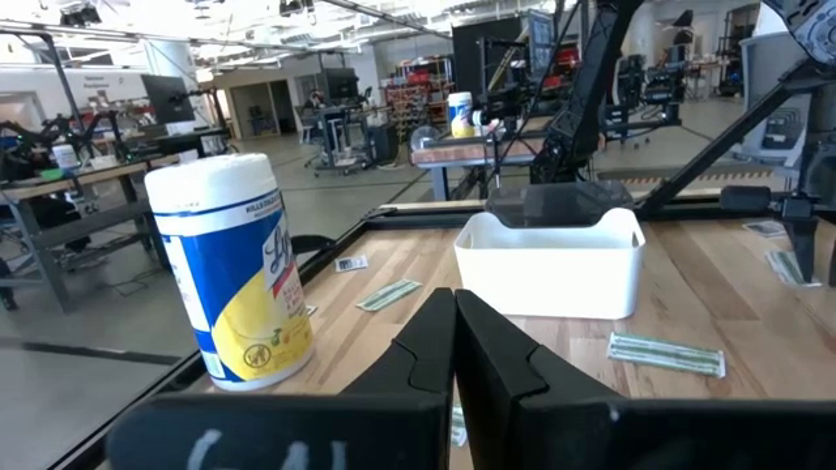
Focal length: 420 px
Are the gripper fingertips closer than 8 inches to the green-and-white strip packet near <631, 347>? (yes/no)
No
